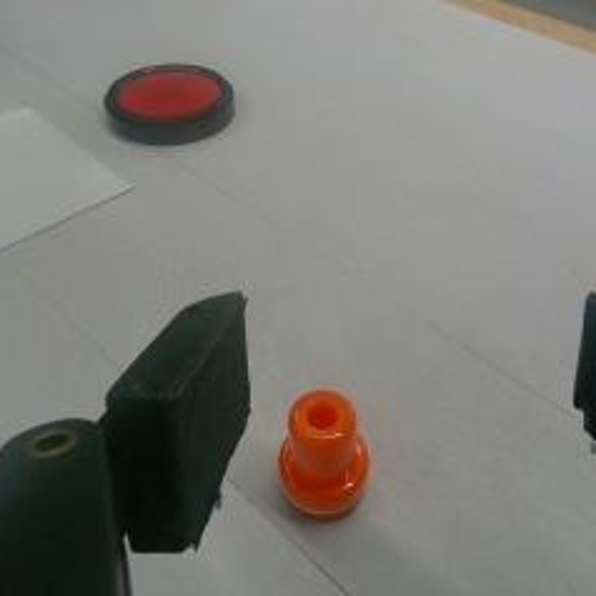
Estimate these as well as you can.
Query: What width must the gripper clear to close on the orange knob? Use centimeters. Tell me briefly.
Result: Around 2.5 centimetres across.
